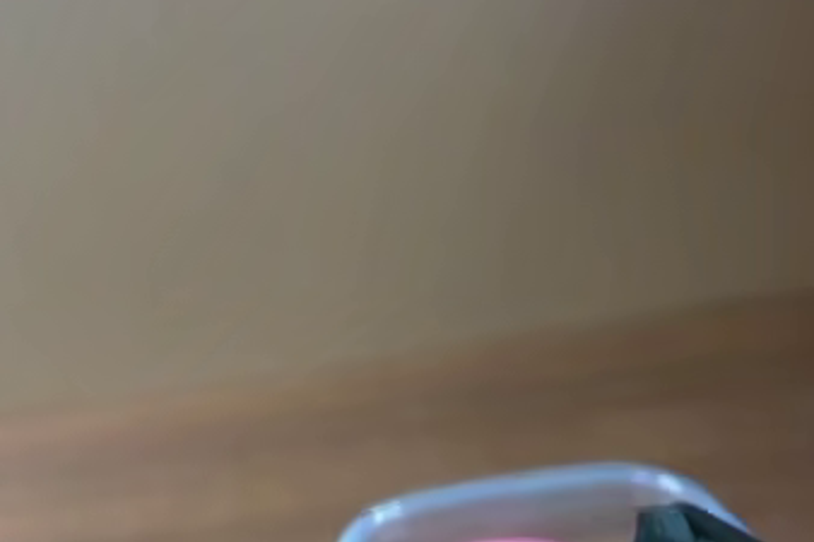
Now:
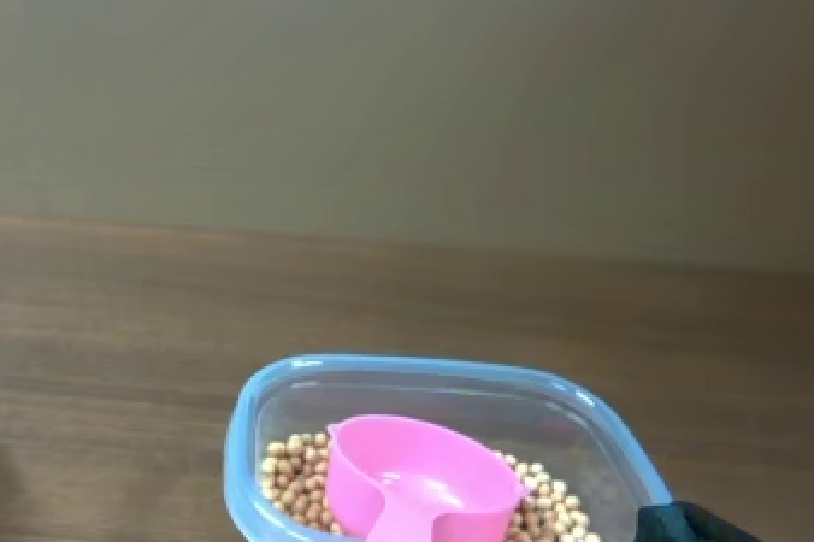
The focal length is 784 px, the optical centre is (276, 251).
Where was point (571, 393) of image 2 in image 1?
[654, 481]
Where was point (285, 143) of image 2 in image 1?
[334, 280]
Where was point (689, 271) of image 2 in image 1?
[771, 299]
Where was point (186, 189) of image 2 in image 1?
[254, 345]
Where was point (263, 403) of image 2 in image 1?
out of view
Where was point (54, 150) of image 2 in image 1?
[125, 341]
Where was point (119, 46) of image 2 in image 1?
[161, 234]
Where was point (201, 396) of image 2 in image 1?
out of view
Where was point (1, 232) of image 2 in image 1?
[94, 429]
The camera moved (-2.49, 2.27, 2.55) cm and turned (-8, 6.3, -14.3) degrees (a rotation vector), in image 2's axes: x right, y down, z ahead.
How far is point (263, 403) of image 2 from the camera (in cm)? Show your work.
In image 1: out of view, so can't triangulate
Depth by eye ≈ 31.9 cm
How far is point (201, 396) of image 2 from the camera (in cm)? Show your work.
In image 1: out of view, so can't triangulate
Depth by eye ≈ 43.4 cm
